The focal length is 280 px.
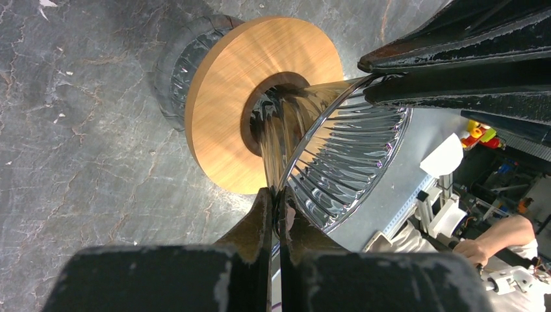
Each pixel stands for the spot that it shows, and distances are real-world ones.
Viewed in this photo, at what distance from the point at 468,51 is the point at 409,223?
1.040 meters

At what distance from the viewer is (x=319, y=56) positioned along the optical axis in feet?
0.597

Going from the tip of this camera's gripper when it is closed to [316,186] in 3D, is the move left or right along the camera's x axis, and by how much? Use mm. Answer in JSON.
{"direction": "right", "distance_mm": 27}

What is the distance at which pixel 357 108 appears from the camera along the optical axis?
0.177 m

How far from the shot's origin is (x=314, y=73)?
186mm

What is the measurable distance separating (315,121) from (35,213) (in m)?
0.239

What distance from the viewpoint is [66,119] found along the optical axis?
0.204 meters

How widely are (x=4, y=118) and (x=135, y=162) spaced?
90mm

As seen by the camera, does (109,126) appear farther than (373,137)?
Yes

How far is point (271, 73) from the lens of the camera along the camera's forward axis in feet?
0.542

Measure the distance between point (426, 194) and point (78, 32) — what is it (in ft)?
2.811

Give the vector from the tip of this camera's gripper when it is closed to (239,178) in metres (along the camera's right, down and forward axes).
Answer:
(-0.025, -0.004, 0.039)

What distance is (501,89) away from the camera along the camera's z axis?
100 millimetres

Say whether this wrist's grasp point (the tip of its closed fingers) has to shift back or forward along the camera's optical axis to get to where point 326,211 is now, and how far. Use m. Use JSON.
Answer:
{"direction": "forward", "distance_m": 0.038}

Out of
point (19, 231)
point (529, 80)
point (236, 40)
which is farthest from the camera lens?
point (19, 231)

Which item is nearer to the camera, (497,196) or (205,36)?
(205,36)

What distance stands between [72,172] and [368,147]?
0.230 m

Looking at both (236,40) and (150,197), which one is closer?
(236,40)

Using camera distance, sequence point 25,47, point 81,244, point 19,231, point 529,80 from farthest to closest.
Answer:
1. point 81,244
2. point 19,231
3. point 25,47
4. point 529,80

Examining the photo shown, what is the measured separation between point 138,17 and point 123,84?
0.051 meters

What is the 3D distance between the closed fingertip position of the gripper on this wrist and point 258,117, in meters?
0.056

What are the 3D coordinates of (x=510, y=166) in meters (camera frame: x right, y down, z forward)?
(3.225, 0.128, 3.892)

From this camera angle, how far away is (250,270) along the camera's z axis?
0.044m

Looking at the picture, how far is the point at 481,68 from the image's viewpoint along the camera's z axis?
4.16 inches

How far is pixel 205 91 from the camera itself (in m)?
0.147

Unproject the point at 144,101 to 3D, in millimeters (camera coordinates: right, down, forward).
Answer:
(-112, -46, 232)

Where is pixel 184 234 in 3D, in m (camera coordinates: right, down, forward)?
(-0.113, 0.092, 0.330)
